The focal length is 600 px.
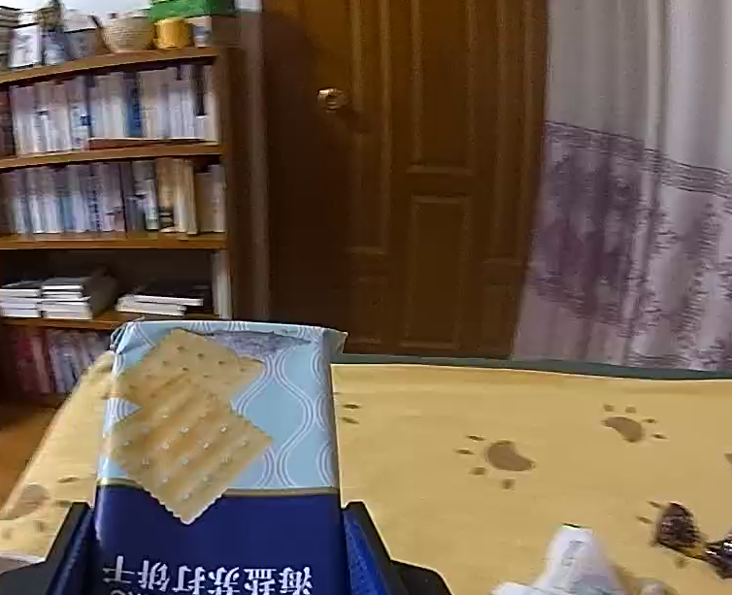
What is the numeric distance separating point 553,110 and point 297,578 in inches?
60.35

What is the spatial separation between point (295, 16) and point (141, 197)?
69.2 centimetres

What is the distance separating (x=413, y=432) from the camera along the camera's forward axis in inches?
19.76

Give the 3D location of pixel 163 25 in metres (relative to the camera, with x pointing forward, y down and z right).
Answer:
(1.374, -0.719, -0.478)

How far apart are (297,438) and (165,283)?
1787 mm

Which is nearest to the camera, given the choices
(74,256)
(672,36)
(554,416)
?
(554,416)

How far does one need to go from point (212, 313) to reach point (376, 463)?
1.340 meters

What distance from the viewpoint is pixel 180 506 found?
0.105 meters

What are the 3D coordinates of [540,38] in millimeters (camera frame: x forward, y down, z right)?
(1585, -749, 542)

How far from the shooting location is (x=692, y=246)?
105.5 cm

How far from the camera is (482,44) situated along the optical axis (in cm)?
160.0

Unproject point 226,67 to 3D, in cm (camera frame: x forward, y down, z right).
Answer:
(143.2, -59.8, -32.7)

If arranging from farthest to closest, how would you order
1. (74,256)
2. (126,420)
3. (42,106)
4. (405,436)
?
(74,256) > (42,106) > (405,436) > (126,420)

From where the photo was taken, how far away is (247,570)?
0.099 m

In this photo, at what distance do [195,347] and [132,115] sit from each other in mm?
1587

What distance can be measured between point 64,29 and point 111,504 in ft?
5.673

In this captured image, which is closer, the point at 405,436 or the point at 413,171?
the point at 405,436

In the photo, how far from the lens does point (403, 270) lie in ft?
6.025

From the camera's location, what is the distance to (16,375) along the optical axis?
1.740 m

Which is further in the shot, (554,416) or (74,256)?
(74,256)

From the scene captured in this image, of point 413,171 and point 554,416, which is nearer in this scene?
point 554,416

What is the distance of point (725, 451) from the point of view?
1.665 ft

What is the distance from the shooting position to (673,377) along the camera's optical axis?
0.633 meters
